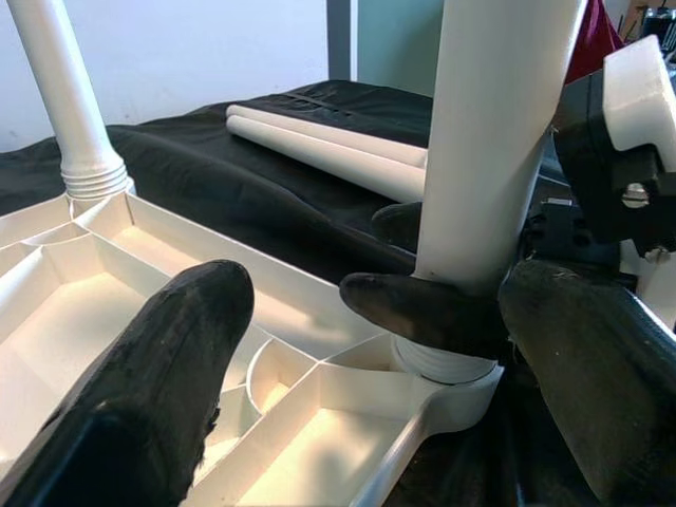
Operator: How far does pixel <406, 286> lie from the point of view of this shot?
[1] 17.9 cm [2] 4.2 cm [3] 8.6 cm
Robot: [1]
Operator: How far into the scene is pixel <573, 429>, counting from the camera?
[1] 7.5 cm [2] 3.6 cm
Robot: [1]
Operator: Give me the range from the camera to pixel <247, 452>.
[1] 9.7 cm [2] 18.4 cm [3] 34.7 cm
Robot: [2]
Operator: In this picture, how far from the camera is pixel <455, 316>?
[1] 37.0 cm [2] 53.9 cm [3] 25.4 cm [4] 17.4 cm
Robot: [4]
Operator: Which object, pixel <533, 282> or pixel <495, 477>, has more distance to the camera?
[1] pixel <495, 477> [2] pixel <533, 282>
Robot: [1]
